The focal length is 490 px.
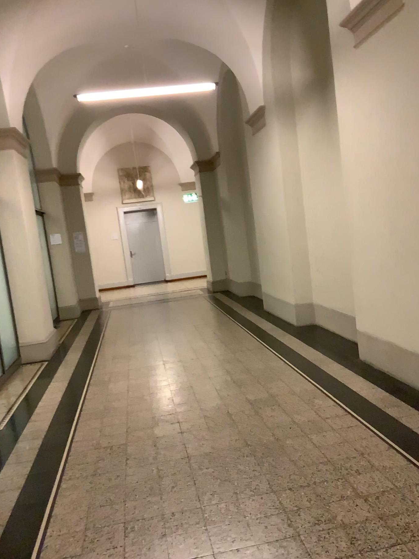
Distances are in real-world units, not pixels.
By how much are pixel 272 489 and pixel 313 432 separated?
0.76 meters

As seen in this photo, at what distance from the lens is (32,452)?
3.49 m

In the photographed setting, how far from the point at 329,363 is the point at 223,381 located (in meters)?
1.04

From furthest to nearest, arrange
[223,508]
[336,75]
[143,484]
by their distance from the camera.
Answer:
[336,75]
[143,484]
[223,508]

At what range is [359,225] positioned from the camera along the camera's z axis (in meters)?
4.47

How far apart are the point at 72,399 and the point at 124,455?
142cm

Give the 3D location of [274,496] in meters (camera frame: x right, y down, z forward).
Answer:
(0.34, 1.14, 2.58)

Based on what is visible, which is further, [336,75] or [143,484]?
[336,75]

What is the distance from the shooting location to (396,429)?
3.17m

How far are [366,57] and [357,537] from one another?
3464 mm

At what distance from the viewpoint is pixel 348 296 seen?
4.94 m

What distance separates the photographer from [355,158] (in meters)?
4.41

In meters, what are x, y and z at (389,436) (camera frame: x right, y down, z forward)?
(1.13, 0.99, 3.10)

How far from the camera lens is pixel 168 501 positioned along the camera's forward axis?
8.74ft

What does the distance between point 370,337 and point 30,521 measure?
10.3 feet

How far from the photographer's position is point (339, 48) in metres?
4.44

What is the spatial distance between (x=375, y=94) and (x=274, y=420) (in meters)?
2.64

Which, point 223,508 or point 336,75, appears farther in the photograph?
point 336,75

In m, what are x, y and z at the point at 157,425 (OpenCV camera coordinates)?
(-0.40, 1.11, 3.74)

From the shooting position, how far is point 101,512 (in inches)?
104

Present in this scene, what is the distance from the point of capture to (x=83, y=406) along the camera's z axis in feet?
14.1

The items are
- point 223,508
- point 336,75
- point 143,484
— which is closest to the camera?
point 223,508
